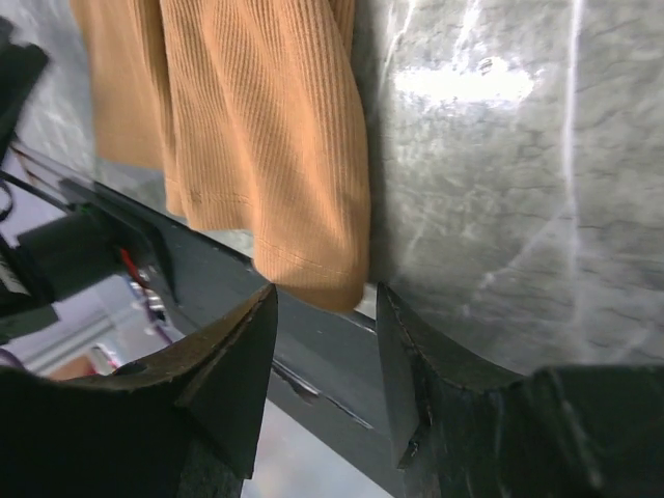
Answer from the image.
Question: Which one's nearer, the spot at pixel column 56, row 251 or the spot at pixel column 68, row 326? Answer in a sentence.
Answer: Of the spot at pixel column 56, row 251 and the spot at pixel column 68, row 326, the shallower in depth is the spot at pixel column 56, row 251.

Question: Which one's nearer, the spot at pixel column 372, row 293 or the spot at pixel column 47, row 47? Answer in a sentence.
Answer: Of the spot at pixel column 372, row 293 and the spot at pixel column 47, row 47, the shallower in depth is the spot at pixel column 372, row 293.

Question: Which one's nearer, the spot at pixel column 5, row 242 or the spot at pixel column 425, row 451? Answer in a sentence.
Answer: Of the spot at pixel column 5, row 242 and the spot at pixel column 425, row 451, the shallower in depth is the spot at pixel column 425, row 451.

